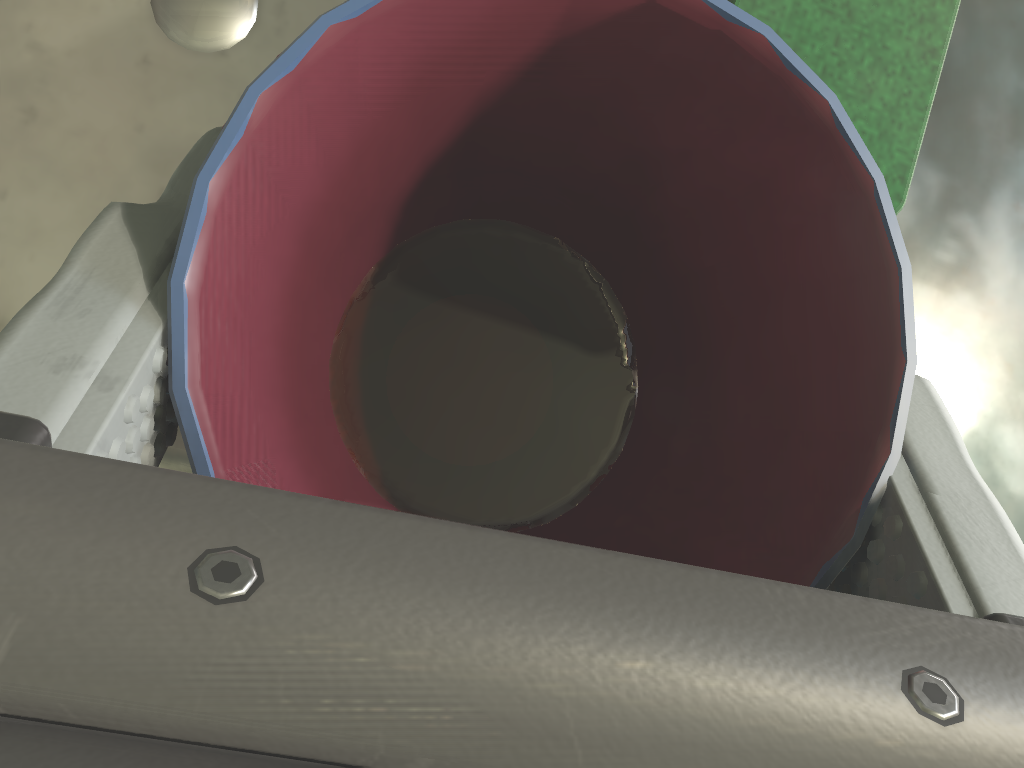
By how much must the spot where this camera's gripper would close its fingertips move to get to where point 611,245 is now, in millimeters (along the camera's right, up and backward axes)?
(17, 4, -24)

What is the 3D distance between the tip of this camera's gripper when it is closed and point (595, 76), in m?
0.03

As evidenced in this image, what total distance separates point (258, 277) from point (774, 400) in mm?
76

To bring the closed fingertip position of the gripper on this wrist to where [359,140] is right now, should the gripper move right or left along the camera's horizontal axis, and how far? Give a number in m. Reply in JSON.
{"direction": "left", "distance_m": 0.024}

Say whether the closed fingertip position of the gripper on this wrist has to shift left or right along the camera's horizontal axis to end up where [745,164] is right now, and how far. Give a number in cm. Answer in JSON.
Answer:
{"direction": "right", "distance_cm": 3.0}

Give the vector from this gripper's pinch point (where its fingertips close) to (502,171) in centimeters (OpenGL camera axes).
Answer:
(-0.4, 1.6, -1.4)

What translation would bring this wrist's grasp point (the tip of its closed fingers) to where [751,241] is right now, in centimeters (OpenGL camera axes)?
(3.4, -0.1, 1.4)

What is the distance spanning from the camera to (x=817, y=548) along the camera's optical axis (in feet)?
0.36

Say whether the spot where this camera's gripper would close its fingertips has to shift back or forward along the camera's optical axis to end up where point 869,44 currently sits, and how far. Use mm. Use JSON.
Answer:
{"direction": "forward", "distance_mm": 105}

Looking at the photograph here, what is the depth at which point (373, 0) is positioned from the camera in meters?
0.10

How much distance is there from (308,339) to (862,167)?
0.317 ft

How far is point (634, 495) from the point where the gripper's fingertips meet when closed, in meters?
0.05

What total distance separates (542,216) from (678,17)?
69 mm

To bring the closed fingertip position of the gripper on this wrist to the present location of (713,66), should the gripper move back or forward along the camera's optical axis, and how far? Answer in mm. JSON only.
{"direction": "back", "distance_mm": 34}

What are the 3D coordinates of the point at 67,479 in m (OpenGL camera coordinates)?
(-0.030, -0.007, -0.062)

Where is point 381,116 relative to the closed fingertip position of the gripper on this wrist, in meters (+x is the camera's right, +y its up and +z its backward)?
(-0.021, 0.016, 0.023)

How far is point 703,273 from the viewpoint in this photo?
0.505 feet

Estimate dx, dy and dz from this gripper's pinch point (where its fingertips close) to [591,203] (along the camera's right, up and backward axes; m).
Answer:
(0.012, 0.011, -0.017)

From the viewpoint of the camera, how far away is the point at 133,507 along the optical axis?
0.202ft

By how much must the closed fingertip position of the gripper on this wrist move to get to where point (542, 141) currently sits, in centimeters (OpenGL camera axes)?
(0.3, 1.8, 0.0)
